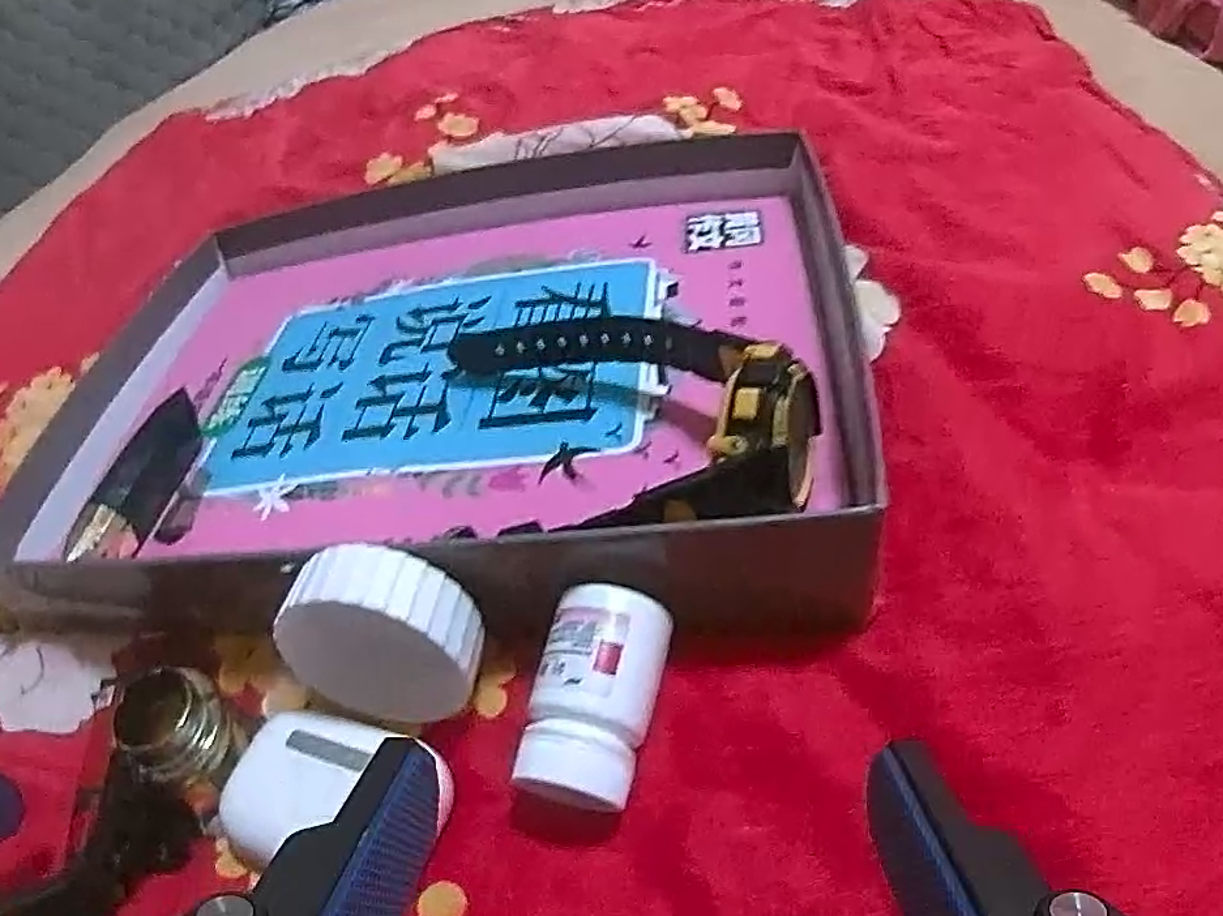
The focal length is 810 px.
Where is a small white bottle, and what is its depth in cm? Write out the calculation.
Position in the image: (604, 656)
Opposite edges: (562, 803), (624, 588)
Size in the image = √((624 − 562)² + (803 − 588)²) = 224 px
Real size ≈ 4.8 cm
Distance = focal length × real size / size in the image = 810 × 4.8 / 224 = 17.4 cm
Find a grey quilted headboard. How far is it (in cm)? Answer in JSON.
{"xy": [68, 15], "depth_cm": 67.7}
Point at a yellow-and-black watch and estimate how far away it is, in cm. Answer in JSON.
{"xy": [756, 474], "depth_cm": 17.8}
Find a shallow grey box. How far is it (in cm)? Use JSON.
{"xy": [807, 568], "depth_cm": 17.7}
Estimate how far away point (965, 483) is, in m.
0.21
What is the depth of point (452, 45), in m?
0.56
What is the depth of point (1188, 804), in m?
0.14
